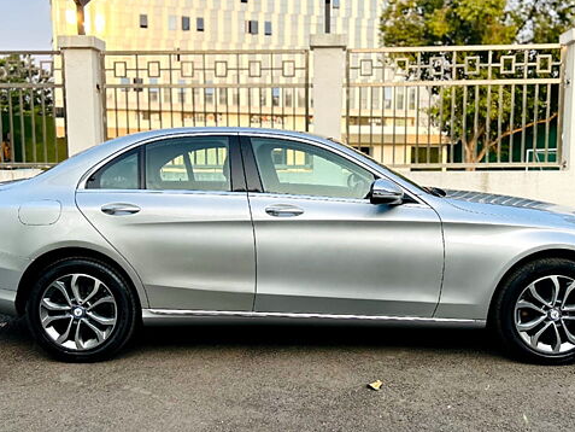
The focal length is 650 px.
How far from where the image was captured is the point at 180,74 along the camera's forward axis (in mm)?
8269

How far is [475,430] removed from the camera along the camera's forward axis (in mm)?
3341

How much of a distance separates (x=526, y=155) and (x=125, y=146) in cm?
548

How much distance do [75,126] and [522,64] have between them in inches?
219

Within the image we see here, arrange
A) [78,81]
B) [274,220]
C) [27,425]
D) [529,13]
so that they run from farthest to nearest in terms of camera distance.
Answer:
[529,13], [78,81], [274,220], [27,425]

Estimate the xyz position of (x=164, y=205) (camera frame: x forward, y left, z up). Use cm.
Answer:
(428, 81, 7)

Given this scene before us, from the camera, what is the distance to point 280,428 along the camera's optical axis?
3363 millimetres

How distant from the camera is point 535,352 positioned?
4.23 metres

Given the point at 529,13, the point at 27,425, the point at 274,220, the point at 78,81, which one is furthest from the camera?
the point at 529,13

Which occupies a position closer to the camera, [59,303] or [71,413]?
[71,413]

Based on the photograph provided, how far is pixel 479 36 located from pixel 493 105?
21048 millimetres

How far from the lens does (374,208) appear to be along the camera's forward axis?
4.19 m

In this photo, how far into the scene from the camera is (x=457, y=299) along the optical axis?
4206 mm

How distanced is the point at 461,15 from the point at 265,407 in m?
25.5

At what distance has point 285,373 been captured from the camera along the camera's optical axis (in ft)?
13.7

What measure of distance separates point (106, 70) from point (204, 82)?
1378 mm

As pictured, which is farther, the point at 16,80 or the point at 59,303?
the point at 16,80

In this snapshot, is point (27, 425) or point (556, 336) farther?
point (556, 336)

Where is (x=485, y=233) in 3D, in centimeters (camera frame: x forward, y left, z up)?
(416, -127, -11)

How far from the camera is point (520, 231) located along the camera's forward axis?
4.15 meters

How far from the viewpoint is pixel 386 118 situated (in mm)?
8263

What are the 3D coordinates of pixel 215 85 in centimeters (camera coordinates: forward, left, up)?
(814, 90, 164)

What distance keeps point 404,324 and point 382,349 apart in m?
0.43
